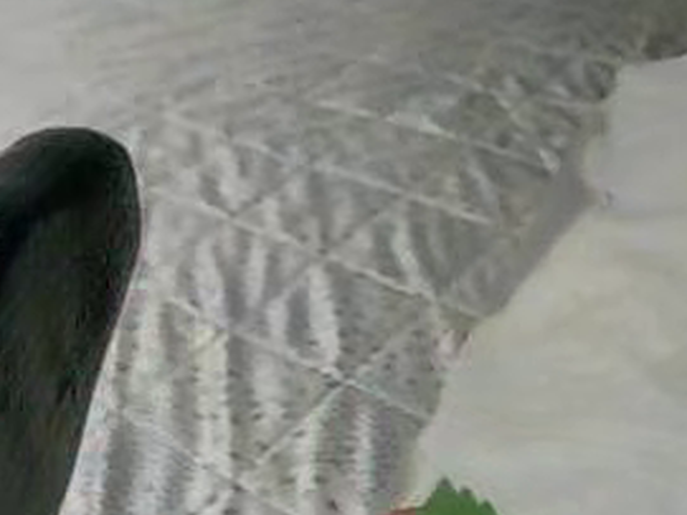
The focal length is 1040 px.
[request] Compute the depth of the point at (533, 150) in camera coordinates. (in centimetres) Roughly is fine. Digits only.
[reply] 83
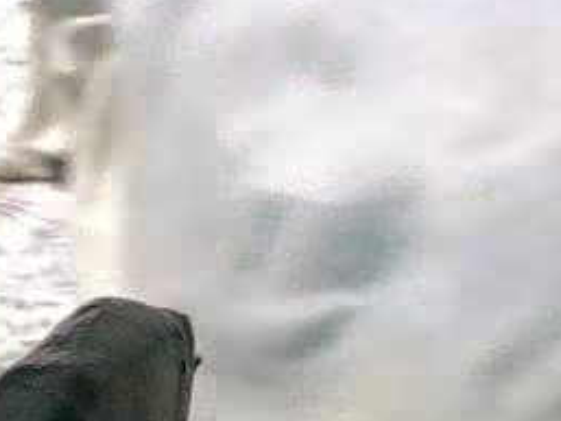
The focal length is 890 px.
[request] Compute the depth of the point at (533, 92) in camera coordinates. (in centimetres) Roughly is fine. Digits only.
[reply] 12
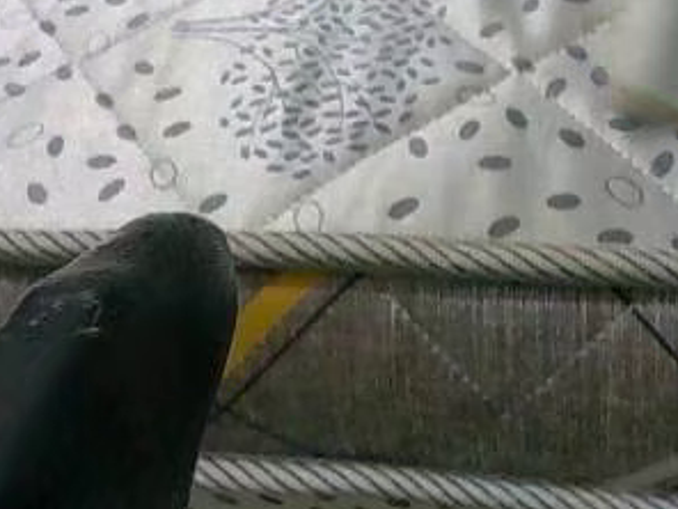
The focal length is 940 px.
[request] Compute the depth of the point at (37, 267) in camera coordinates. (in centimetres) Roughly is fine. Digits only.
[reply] 26
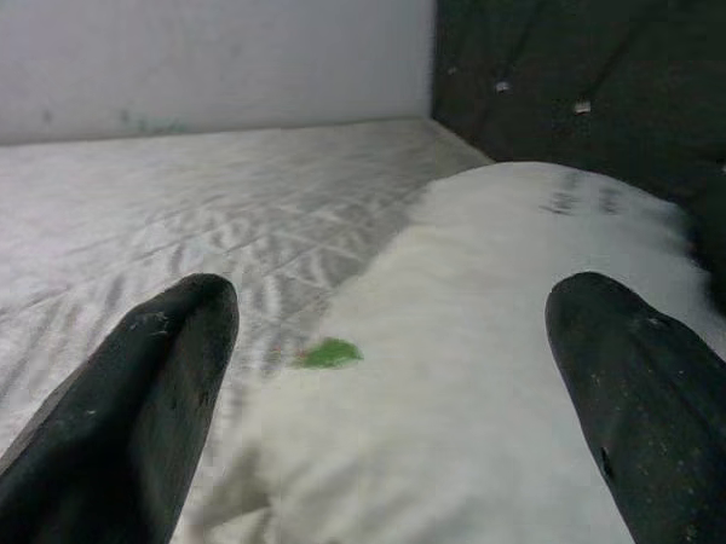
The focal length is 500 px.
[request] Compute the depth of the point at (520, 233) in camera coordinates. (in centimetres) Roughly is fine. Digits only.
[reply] 41
